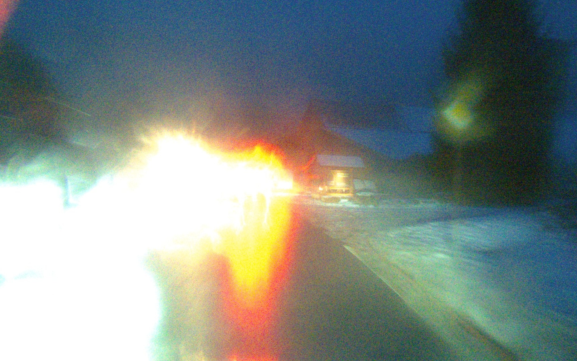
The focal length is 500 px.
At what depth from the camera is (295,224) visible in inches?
634

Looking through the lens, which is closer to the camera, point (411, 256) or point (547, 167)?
point (411, 256)

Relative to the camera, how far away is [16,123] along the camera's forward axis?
28.6 meters

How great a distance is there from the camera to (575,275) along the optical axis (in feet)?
29.9

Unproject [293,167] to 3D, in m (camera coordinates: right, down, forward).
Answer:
(0.49, -1.36, 55.48)

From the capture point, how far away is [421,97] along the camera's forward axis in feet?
27.3

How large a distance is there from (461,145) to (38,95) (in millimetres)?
24724

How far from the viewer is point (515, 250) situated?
12.3 metres

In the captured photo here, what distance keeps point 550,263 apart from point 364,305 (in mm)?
6153

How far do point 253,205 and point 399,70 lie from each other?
18103mm

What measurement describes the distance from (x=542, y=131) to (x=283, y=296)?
80.6 feet

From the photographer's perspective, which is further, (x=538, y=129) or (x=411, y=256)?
(x=538, y=129)

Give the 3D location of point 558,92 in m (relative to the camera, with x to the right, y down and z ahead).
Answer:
(16.91, -5.25, 31.27)

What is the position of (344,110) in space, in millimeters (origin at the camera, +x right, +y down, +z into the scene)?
(5533, -6587, 49537)

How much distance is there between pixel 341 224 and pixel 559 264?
22.2 ft

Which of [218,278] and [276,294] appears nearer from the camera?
[276,294]

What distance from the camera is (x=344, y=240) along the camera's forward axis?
39.6 ft

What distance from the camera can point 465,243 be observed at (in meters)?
12.0

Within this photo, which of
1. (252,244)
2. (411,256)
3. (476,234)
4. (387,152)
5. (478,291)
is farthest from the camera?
(387,152)

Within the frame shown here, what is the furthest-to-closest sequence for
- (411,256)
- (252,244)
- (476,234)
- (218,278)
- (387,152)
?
(387,152) > (476,234) > (252,244) > (411,256) > (218,278)

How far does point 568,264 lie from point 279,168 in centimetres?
4603

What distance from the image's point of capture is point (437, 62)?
8.26m

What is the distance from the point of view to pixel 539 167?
3047 cm
